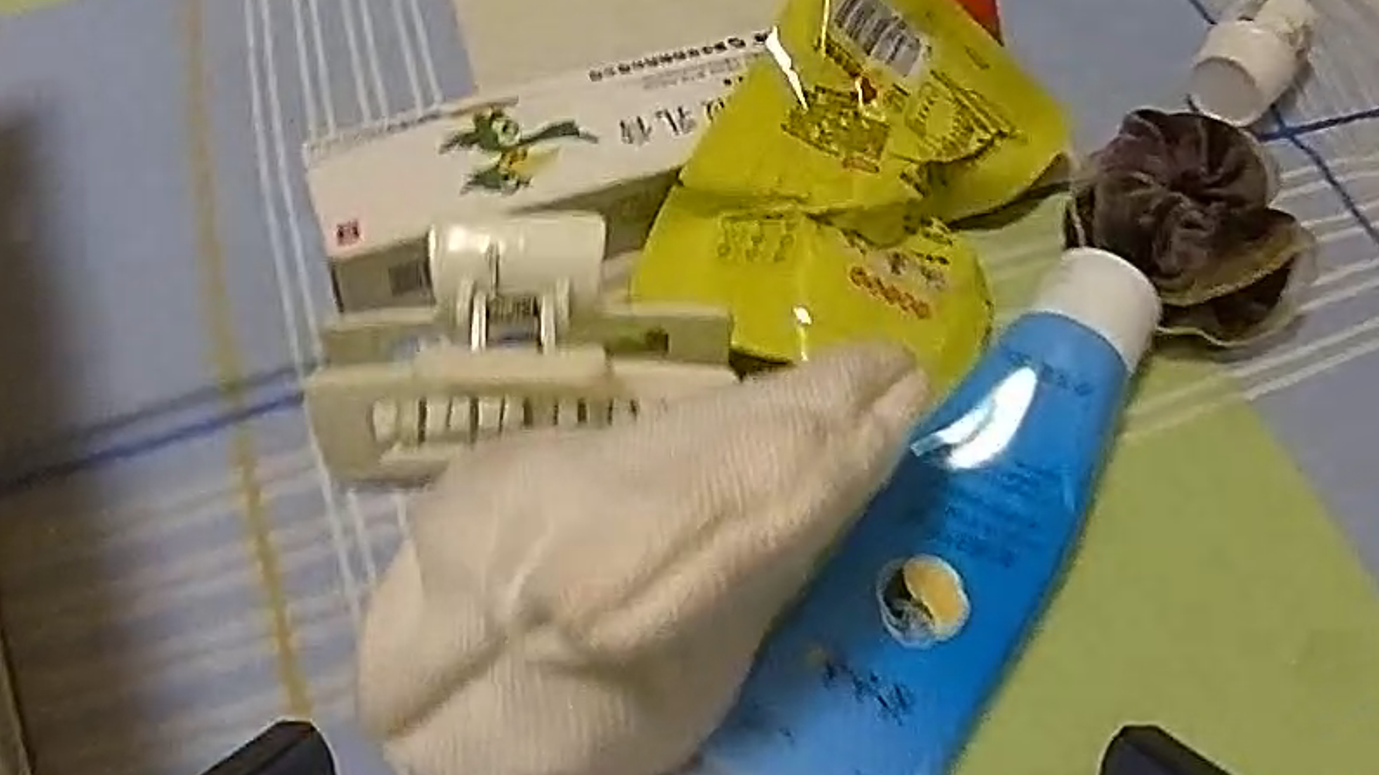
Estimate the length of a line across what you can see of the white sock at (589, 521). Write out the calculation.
True span ≈ 5.9 cm
Opposite edges: (476, 446), (764, 639)
Span in pixels = sqrt((764 - 476)^2 + (639 - 446)^2) = 347 px
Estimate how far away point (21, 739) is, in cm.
21.4
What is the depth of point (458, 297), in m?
0.247
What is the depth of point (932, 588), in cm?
25.3
